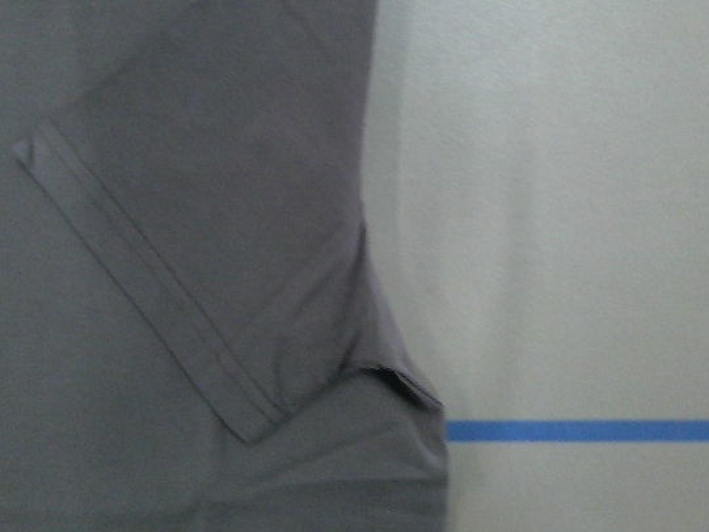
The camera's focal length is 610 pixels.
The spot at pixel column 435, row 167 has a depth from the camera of 11 in.
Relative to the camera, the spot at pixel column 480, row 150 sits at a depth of 11 in.
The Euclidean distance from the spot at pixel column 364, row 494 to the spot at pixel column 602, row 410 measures 4 in.
